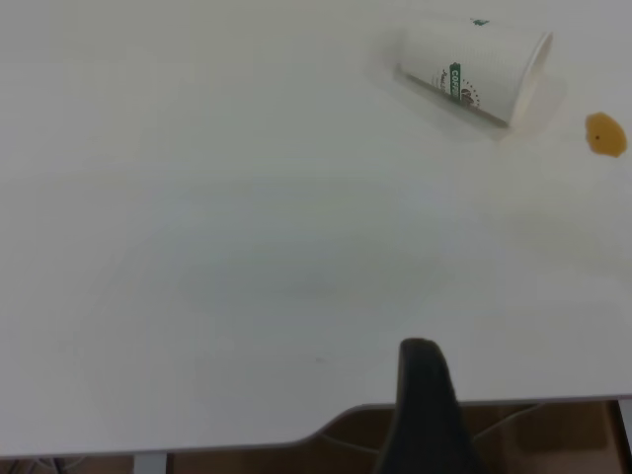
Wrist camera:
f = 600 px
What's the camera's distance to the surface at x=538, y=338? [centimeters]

49 centimeters.

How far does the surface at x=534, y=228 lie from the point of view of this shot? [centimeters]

54 centimeters.

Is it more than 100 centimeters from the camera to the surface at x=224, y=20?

No.

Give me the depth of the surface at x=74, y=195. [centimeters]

53 centimeters.

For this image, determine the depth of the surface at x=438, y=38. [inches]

22 inches.

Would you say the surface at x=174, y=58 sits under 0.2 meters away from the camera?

No.

